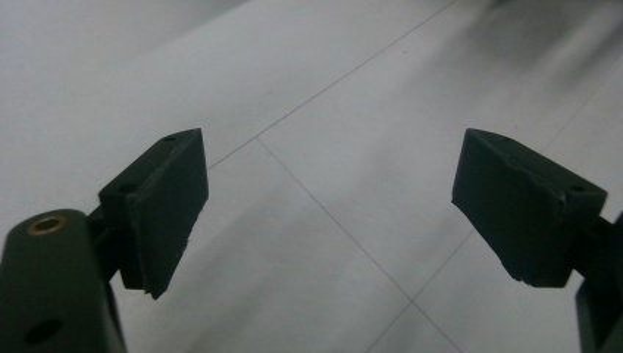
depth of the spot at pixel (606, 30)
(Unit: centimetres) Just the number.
18.7

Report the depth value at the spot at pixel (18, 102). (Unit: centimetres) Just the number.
14.2

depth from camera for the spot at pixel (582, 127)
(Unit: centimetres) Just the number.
15.4

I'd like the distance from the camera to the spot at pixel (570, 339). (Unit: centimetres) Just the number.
11.2

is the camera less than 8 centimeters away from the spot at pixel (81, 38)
no

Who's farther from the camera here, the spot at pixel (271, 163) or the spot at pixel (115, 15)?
spot at pixel (115, 15)

